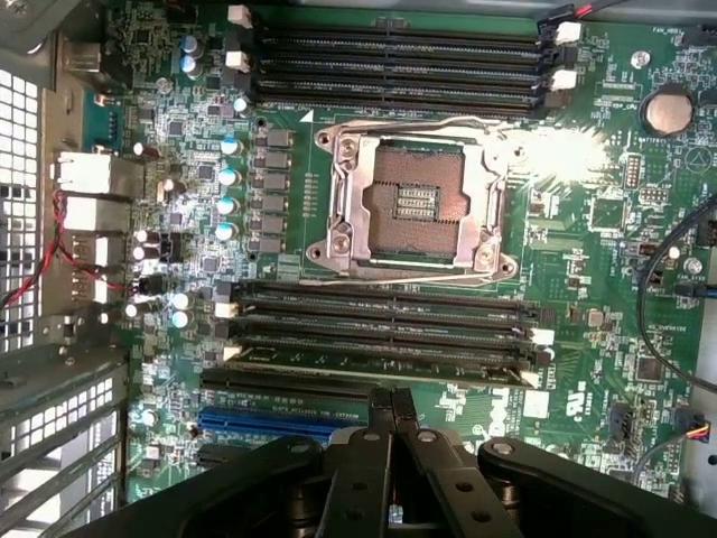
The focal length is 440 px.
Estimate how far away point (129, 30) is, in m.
0.218
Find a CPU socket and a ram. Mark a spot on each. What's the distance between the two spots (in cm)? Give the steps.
CPU socket: pixel (415, 202), depth ≈ 21.3 cm
Ram: pixel (381, 370), depth ≈ 21.1 cm
Gap across the image ≈ 8.2 cm
Depth gap = 21.3 − 21.1 = 0.2 cm
Straight-line distance = √(gap across the image² + depth gap²) = √(8.2² + 0.2²) = 8.2 cm
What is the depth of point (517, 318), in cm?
21.1
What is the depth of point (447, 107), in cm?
20.7
